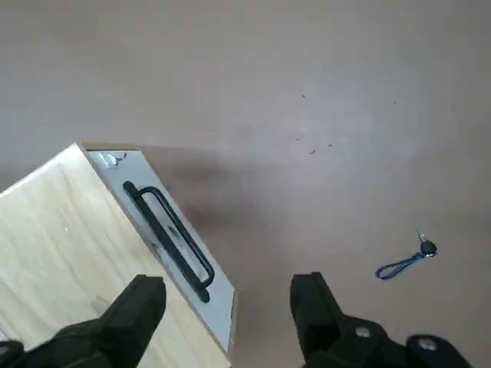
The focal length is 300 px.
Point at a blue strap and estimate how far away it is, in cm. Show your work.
Location: (403, 264)
Edges: (376, 276), (422, 259)
Apparent size = √((422 - 376)² + (276 - 259)²) = 49 px
True size ≈ 9.4 cm
Depth = focal length × true size / apparent size = 300 × 9.4 / 49 = 57.6 cm
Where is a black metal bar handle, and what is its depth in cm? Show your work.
Location: (198, 285)
Edges: (141, 188), (207, 285)
Apparent size = √((207 - 141)² + (285 - 188)²) = 117 px
True size ≈ 16.5 cm
Depth = focal length × true size / apparent size = 300 × 16.5 / 117 = 42.3 cm
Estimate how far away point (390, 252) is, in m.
0.58
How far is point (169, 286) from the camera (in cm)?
36.9
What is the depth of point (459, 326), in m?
0.59
